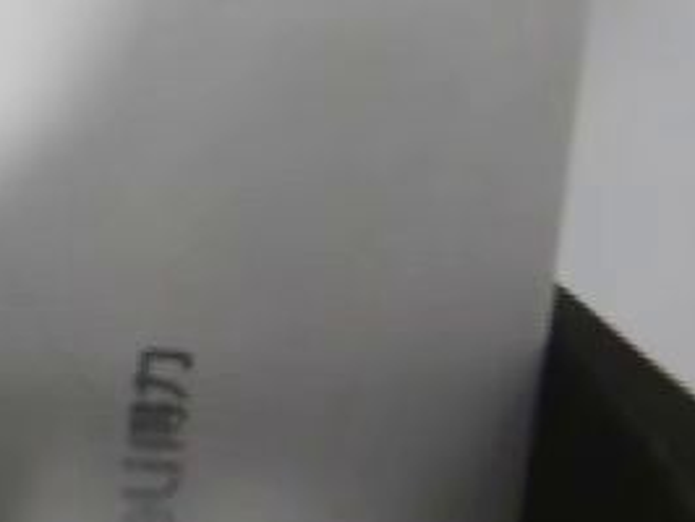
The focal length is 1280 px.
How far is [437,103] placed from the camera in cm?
9.5

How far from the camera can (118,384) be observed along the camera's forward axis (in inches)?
3.84

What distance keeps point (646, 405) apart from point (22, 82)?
51mm

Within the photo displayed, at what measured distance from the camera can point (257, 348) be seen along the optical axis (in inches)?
3.85

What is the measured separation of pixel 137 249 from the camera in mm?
94

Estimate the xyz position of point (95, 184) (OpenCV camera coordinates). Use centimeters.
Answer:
(-1.8, -0.5, 9.2)

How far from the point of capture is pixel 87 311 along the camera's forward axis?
0.10 meters

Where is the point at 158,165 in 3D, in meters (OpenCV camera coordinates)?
(-0.014, -0.007, 0.092)

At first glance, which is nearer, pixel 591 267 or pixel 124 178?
pixel 124 178

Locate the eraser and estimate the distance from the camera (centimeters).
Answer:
(171, 197), 9.3 centimeters

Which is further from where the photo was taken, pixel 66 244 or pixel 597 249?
pixel 597 249

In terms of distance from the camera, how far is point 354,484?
10.3 cm

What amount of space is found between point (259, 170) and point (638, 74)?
0.22 m

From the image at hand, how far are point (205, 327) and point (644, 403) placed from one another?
0.03m

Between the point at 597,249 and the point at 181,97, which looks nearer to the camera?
the point at 181,97

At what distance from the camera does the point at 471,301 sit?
10.1 centimetres

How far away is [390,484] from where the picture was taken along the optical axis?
0.341 ft

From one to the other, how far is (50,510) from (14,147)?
0.096 feet
